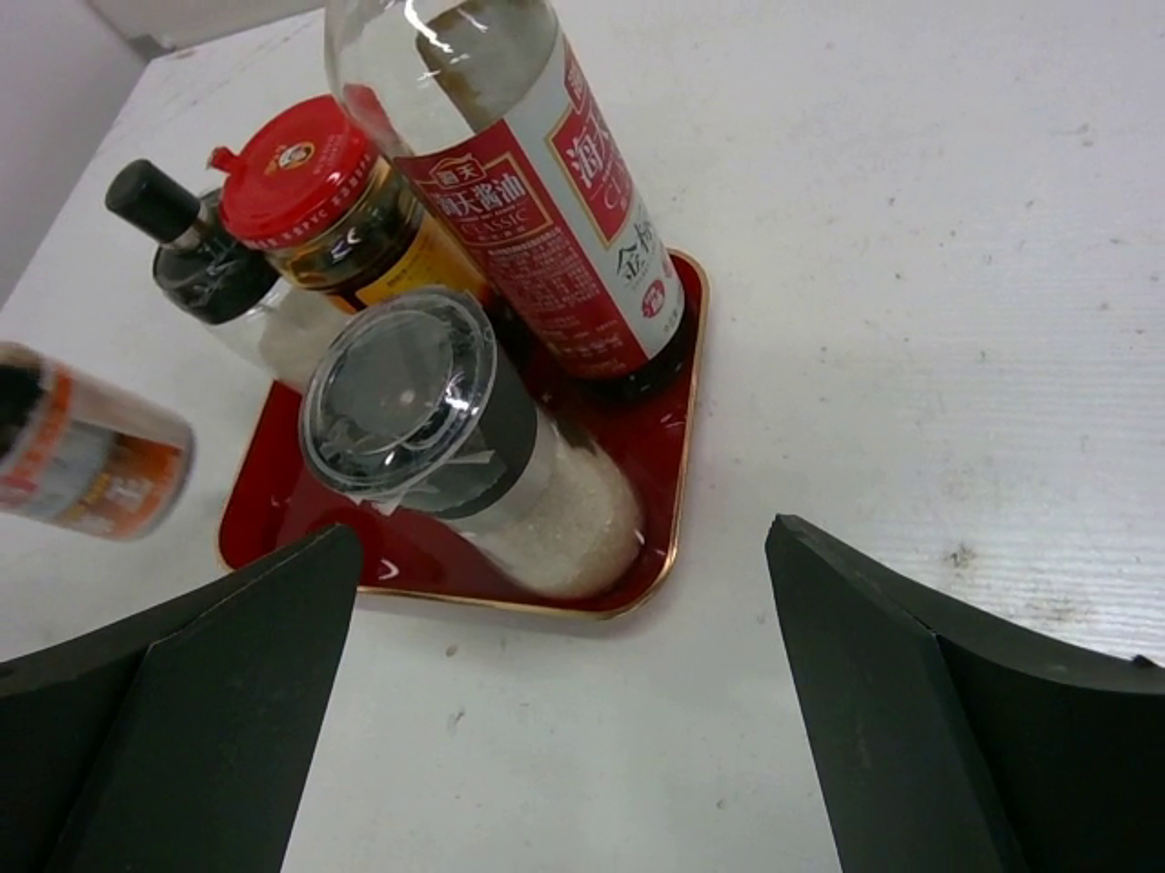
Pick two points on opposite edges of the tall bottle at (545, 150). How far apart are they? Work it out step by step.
True size ~ 5.6 cm
Edges: (452, 229), (597, 107)
Size in pixels = sqrt((597 - 452)**2 + (229 - 107)**2) = 189 px
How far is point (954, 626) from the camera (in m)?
0.086
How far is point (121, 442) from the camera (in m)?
0.297
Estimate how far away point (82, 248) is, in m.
0.590
